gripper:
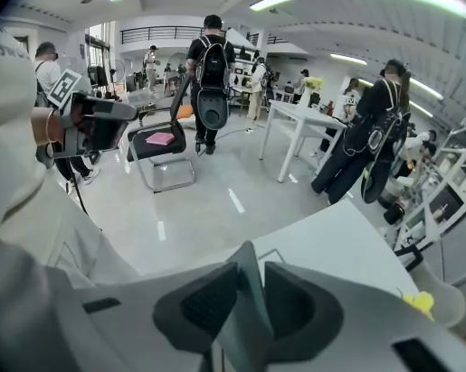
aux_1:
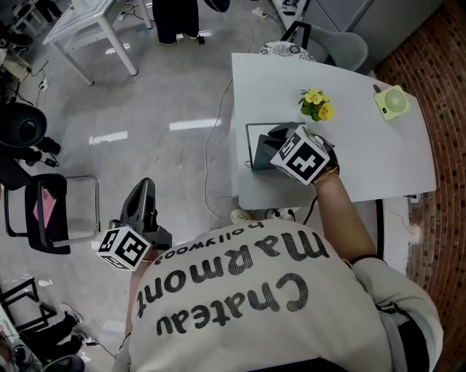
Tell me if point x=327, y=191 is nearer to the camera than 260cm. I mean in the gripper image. Yes.
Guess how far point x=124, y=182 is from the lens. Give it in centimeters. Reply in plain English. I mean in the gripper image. 137cm, roughly.
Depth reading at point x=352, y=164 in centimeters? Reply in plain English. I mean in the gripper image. About 101cm from the camera.
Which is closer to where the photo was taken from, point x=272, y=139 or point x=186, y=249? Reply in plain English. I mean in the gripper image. It's point x=186, y=249.
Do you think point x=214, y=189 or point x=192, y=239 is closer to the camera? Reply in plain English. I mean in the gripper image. Looks like point x=192, y=239.
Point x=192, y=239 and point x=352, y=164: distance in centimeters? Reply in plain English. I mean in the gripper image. About 157cm apart.
